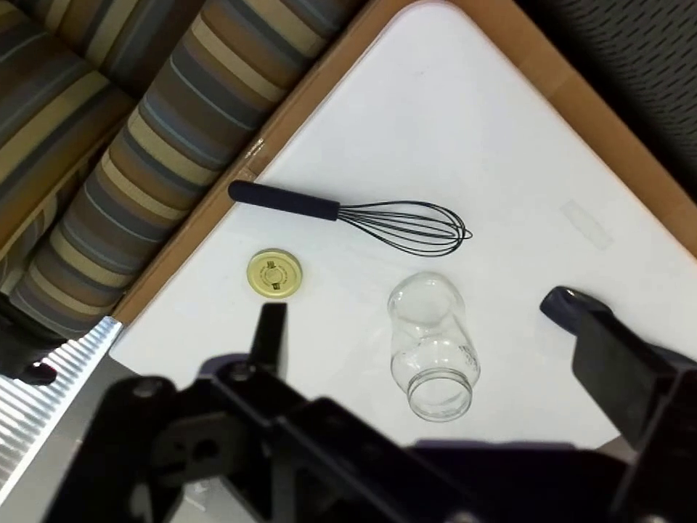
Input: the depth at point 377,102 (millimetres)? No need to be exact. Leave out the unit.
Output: 541
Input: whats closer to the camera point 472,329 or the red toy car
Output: no red toy car visible
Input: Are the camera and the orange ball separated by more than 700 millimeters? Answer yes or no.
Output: not in frame
